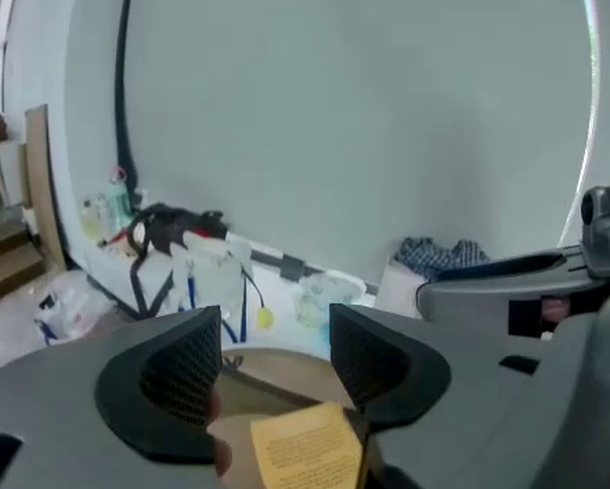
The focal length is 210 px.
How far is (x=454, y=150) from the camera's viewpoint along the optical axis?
0.439m

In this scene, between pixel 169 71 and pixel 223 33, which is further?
pixel 169 71

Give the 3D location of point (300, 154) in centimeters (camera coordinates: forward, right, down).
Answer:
(54.1, -0.8, -24.7)

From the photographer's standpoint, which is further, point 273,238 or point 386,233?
point 273,238

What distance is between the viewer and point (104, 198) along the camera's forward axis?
2.137ft

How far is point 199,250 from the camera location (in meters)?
0.541

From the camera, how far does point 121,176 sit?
670 mm

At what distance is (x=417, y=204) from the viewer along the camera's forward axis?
0.525 metres

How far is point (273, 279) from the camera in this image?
0.753 metres

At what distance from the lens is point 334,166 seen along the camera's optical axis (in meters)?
0.536

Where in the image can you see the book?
(307,475)

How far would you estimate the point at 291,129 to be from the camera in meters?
0.514

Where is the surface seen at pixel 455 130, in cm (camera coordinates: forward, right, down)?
(41.6, 38.1, -25.8)

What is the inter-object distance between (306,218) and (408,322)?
560 mm

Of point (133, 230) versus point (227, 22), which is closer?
point (227, 22)

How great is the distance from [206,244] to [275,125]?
1.293 feet

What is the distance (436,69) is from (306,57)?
330 millimetres

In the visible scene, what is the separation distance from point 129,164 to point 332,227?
99.2 cm
